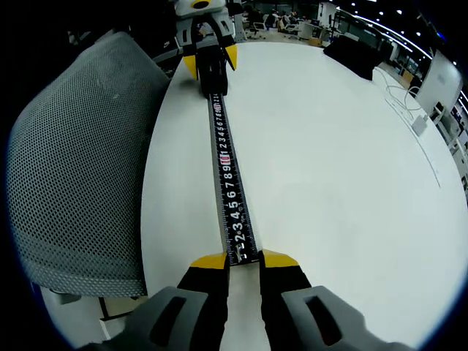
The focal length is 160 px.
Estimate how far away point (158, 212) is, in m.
0.150
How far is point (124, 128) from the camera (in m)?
0.180
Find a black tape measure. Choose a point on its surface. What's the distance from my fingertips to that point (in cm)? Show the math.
Where the fingertips would meet: pixel (244, 250), depth ≈ 12.5 cm
Black tape measure: pixel (235, 219), depth ≈ 13.8 cm
Forward = object depth - fingertip depth = 13.8 - 12.5 = 1.3 cm
Right of the fingertips ≈ -0.8 cm
Down from the fingertips ≈ -2.5 cm
Total distance = sqrt(forward^2 + right^2 + down^2) = sqrt(1.3^2 + (-0.8)^2 + (-2.5)^2) = 2.9 cm
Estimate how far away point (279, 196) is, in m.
0.152
